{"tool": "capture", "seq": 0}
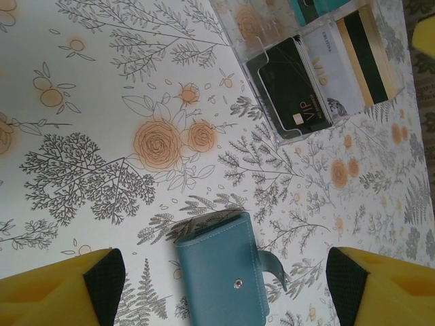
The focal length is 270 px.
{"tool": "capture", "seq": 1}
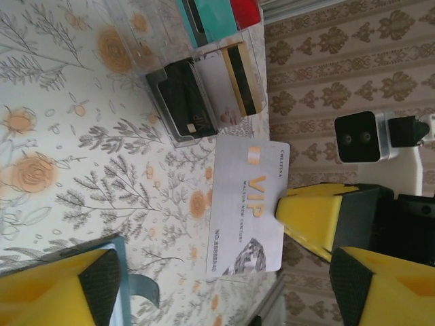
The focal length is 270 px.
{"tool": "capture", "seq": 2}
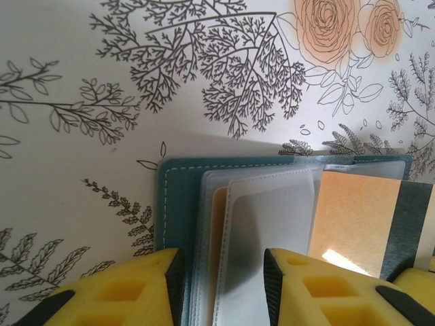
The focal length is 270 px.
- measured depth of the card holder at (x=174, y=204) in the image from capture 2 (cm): 9
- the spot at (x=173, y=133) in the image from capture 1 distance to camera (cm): 33
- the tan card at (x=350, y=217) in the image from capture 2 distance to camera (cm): 12
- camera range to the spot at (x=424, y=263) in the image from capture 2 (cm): 12
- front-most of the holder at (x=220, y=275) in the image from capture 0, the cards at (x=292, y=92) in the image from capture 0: holder
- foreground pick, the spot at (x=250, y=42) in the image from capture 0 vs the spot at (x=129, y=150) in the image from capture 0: spot at (x=129, y=150) in the image from capture 0
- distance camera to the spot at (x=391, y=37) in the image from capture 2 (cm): 14
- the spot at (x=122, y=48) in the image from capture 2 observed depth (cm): 7
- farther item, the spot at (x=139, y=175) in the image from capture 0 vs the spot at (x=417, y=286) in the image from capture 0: spot at (x=139, y=175) in the image from capture 0
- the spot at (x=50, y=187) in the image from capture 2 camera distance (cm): 7
